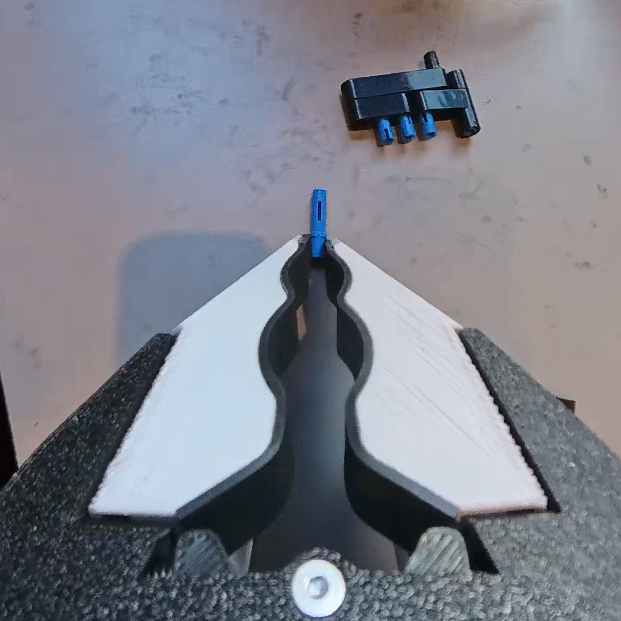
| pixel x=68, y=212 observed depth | 0.148 metres. |
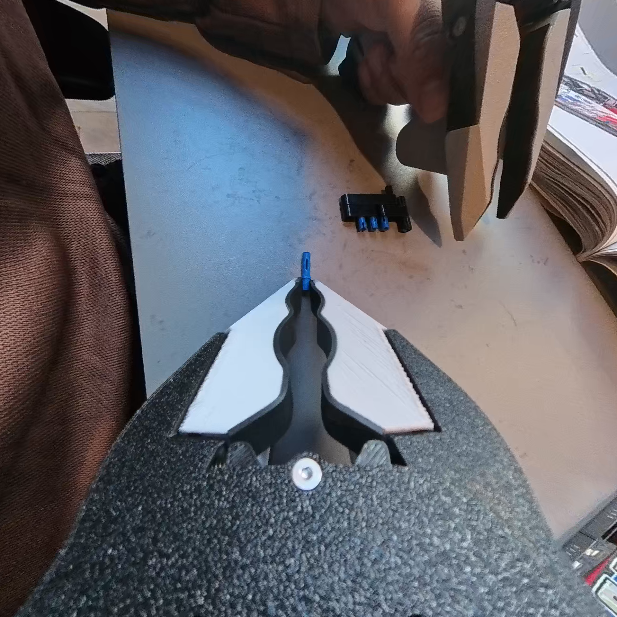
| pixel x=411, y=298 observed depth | 0.169 metres. |
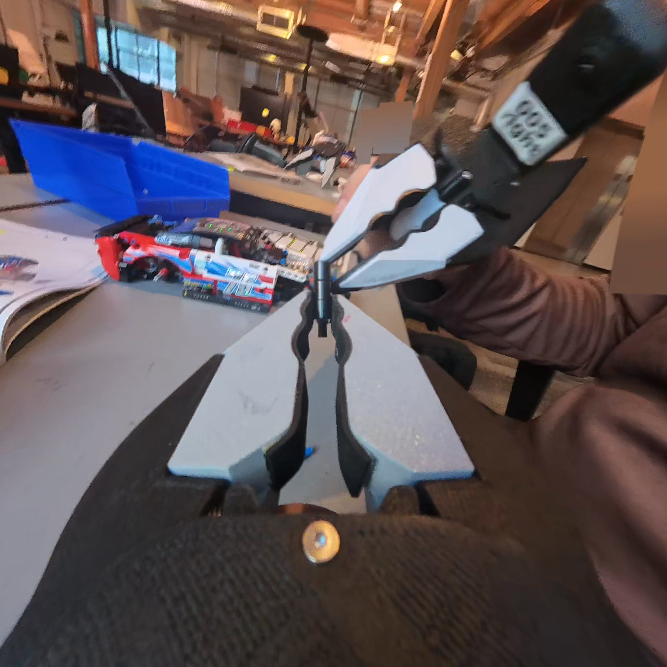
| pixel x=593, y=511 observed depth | 0.202 metres. |
